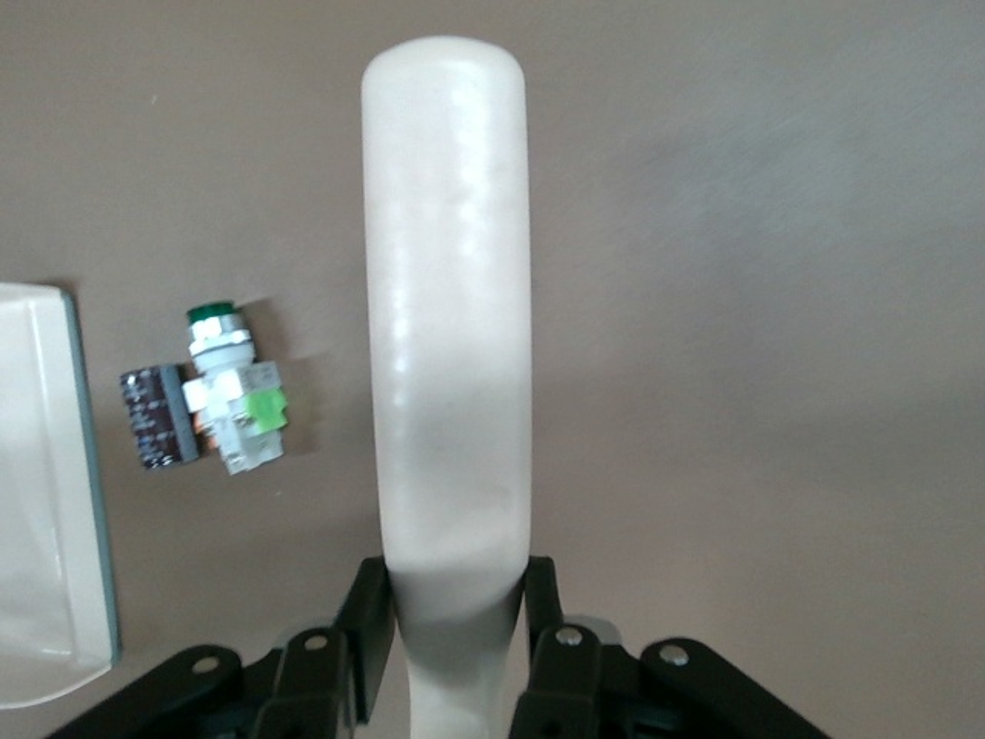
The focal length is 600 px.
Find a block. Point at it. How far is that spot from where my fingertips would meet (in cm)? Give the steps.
Where the fingertips would meet: pixel (457, 588), depth ≈ 16.4 cm
Block: pixel (156, 416), depth ≈ 29.9 cm
Forward = object depth - fingertip depth = 29.9 - 16.4 = 13.5 cm
Right of the fingertips ≈ -16.1 cm
Down from the fingertips ≈ -3.7 cm
Distance = √(forward² + right² + down²) = √(13.5² + (-16.1)² + (-3.7)²) = 21.3 cm
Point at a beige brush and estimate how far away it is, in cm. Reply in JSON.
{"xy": [447, 308], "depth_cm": 12.7}
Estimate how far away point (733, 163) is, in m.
0.258
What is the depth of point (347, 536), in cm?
31.1
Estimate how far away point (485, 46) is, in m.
0.121
